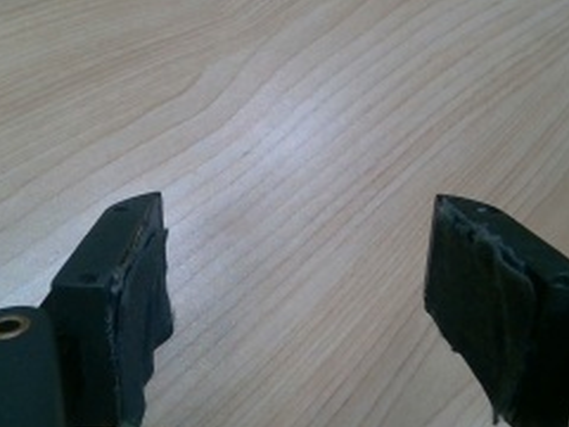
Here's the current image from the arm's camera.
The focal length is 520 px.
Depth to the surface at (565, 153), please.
22.6 cm
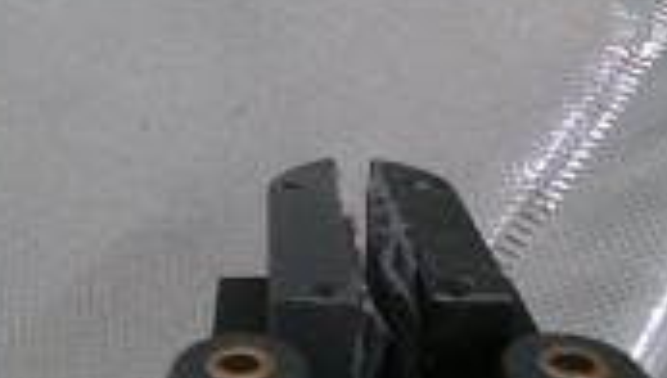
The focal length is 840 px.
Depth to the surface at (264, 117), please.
16.8 cm
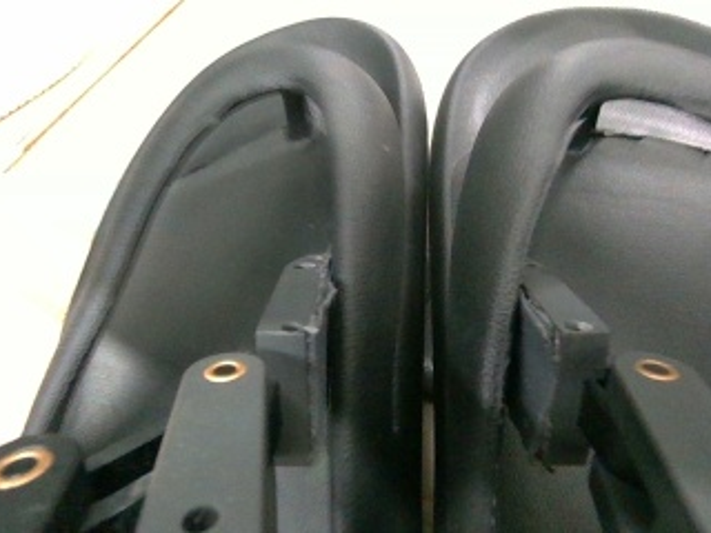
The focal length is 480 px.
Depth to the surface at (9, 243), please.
22.5 cm
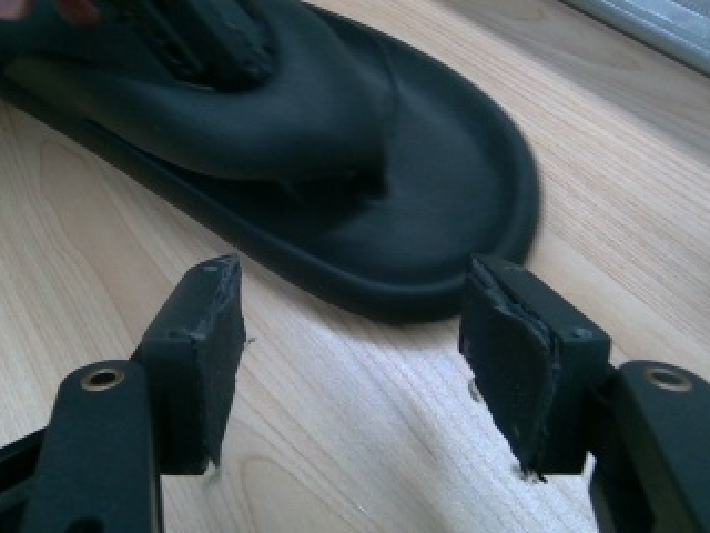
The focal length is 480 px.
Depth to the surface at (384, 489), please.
13.9 cm
